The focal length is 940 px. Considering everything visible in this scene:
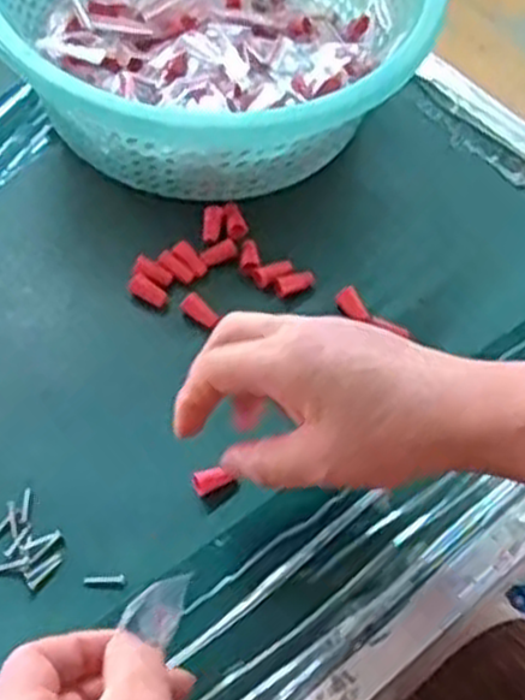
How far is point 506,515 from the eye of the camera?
0.487 metres

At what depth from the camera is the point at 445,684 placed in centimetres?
50.3

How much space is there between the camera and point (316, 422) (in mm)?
392

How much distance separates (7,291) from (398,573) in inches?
10.95

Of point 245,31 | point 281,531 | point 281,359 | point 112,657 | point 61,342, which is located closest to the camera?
point 112,657

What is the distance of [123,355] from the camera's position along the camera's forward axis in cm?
54.0

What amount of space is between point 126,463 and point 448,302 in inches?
8.55

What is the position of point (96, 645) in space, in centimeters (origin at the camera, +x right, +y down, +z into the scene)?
(-6.4, 11.5, 35.8)

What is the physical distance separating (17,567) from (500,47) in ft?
4.965

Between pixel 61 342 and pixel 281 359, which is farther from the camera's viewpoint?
pixel 61 342

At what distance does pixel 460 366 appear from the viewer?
394 millimetres

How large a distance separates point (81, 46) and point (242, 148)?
12.5 centimetres

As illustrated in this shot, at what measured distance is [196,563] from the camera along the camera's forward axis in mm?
475

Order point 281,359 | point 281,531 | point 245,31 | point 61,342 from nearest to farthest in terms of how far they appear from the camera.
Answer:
point 281,359, point 281,531, point 61,342, point 245,31

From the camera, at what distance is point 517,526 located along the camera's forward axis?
48.7cm

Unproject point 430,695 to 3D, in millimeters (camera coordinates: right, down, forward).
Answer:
(91, 186, 500)

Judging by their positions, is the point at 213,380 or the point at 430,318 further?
the point at 430,318

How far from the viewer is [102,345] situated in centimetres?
54.2

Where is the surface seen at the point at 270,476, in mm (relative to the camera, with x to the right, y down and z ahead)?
(4, 56, 410)

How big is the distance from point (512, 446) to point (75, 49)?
0.362 m

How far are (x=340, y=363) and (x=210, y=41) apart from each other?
0.282 m

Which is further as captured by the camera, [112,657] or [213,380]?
[213,380]

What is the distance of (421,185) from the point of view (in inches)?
24.17
